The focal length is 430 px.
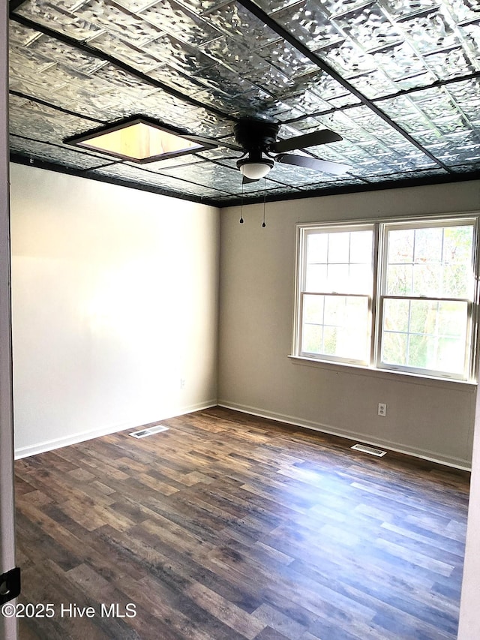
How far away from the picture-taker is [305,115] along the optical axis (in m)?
2.68

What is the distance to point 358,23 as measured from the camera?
5.72 feet

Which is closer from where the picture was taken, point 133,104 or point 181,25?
point 181,25

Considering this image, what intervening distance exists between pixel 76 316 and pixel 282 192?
103 inches

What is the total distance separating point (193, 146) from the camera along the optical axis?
329 centimetres

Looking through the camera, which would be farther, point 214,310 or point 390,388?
point 214,310

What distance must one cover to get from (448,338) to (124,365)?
3311 mm

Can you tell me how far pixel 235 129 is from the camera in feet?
9.30

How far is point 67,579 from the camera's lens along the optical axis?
2.31 m

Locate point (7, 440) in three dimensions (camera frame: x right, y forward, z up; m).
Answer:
(-0.42, 0.77, -0.21)

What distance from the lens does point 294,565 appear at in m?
2.49

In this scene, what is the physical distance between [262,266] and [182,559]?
3536mm

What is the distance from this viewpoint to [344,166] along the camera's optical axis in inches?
111

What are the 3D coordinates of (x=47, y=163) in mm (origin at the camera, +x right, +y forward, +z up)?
(-1756, 3910, 1424)

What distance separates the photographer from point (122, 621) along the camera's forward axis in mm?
2043

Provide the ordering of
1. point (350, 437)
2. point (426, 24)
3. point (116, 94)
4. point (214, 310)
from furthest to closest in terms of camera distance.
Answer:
point (214, 310) > point (350, 437) > point (116, 94) > point (426, 24)

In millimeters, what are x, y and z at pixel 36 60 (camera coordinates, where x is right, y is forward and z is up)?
(-1000, 2104, 1274)

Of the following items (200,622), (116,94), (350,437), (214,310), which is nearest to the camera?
(200,622)

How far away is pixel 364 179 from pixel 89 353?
3239 mm

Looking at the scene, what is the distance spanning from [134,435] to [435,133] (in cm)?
385

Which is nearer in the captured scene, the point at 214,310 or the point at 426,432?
the point at 426,432

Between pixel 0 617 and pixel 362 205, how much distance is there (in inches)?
175

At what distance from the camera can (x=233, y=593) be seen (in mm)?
2248
